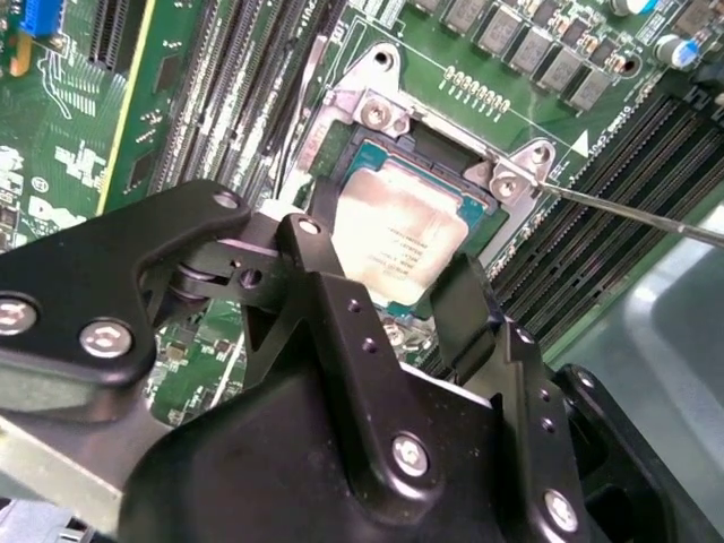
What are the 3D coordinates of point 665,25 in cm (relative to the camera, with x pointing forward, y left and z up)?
(11.9, -8.2, 6.5)

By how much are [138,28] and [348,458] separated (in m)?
0.122

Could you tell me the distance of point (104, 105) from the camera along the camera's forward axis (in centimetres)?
13.5

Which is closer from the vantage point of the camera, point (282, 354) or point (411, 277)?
point (282, 354)

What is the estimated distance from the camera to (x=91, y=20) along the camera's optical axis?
12.2cm

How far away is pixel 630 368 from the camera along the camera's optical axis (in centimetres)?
15.4

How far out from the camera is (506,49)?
0.118m

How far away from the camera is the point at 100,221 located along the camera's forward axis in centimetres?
7.8

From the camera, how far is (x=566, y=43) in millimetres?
121

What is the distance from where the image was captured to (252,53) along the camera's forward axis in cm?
12.4

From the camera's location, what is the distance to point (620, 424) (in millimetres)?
101

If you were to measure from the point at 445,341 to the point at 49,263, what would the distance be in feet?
0.336

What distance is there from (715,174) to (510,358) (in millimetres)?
97

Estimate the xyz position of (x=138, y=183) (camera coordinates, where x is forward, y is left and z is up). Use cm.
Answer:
(13.2, 6.5, 2.5)

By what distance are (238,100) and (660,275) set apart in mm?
155

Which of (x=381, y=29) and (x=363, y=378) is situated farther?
(x=381, y=29)

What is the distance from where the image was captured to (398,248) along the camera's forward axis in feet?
0.490

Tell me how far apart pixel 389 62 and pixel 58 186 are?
0.381 feet

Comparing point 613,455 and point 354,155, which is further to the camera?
point 354,155

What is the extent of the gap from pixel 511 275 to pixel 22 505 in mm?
253

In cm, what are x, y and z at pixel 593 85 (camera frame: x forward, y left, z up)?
(12.2, -6.4, 5.0)

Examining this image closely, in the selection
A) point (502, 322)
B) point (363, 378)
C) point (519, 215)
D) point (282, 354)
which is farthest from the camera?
point (519, 215)

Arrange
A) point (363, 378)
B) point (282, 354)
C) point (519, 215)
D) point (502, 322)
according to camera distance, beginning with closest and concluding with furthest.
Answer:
point (363, 378)
point (282, 354)
point (502, 322)
point (519, 215)
